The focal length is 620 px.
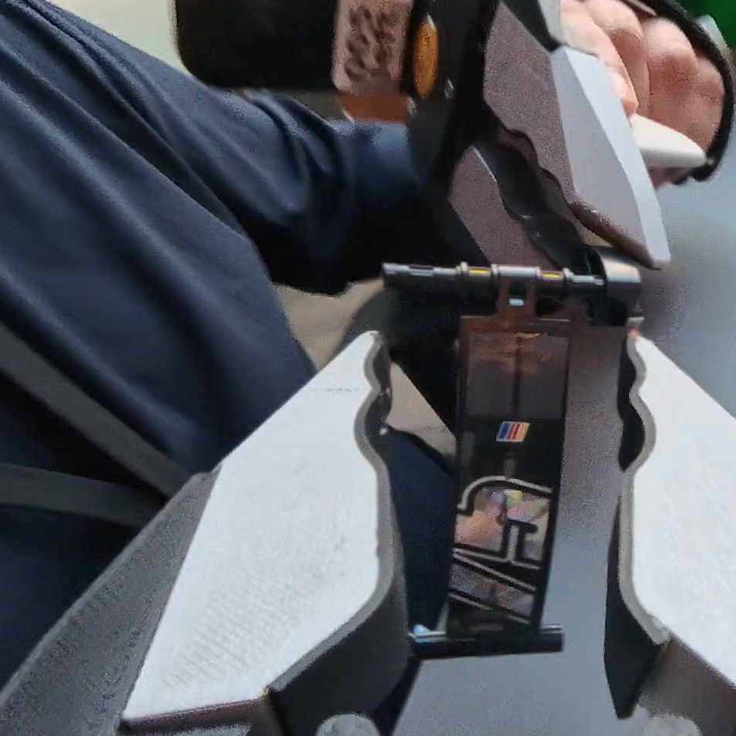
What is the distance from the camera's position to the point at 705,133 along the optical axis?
21.3 centimetres

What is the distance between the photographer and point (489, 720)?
0.18 m

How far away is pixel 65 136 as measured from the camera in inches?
12.66

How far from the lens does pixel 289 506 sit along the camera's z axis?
0.295ft

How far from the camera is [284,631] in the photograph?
0.234 feet

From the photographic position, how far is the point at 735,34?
1.183 feet

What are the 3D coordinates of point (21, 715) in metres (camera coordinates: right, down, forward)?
(-0.032, 0.034, 0.068)

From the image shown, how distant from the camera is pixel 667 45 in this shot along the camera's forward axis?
0.662ft

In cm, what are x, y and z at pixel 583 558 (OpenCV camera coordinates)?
(7.4, 6.5, 19.5)

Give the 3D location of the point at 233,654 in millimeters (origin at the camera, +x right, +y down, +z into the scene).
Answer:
(-13, 31, 70)

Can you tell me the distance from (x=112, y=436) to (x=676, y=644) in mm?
247

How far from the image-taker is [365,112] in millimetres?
867

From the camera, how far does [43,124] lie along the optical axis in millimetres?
310
